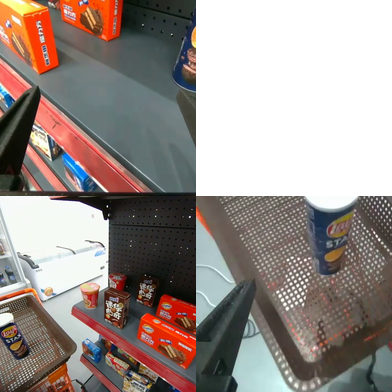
Question: How far is the can located at (331, 228) away from the surface at (239, 209)? Roughly is fine. Write numbers in words.
Answer: three hundred twenty-one millimetres

Question: Please tell me whether the surface at (239, 209) or the can located at (331, 228) is farther from the camera.
Answer: the surface at (239, 209)

Question: distance camera the surface at (306, 257)
Roughly is fine. Write numbers in words.
Answer: four hundred twenty-five millimetres

